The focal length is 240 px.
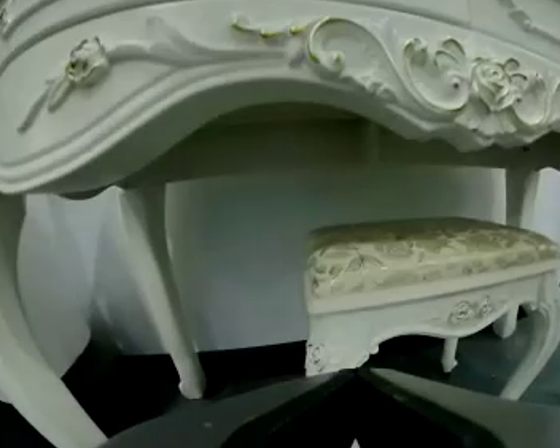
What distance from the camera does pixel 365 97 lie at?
0.129 m

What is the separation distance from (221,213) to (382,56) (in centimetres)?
48.8

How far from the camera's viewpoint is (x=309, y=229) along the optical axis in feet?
1.831

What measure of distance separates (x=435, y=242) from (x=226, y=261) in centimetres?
46.8

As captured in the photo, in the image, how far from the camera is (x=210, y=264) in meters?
0.581

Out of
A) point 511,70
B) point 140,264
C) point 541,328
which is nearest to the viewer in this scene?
point 511,70

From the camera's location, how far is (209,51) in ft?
0.386

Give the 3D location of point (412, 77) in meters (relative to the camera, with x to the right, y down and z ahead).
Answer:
(0.073, -0.091, 0.119)

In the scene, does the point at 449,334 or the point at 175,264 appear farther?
the point at 175,264

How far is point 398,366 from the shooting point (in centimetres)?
52.6

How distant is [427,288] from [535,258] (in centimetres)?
16.3

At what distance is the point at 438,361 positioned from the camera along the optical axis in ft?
1.632

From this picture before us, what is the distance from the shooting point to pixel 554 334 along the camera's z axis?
177 mm

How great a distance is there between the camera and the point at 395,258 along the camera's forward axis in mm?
204

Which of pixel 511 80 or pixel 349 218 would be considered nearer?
pixel 511 80

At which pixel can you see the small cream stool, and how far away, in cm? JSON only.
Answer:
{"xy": [427, 264], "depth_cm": 19.3}

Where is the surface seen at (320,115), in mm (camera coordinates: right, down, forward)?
(63, -189, 399)

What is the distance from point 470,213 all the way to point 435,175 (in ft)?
0.525
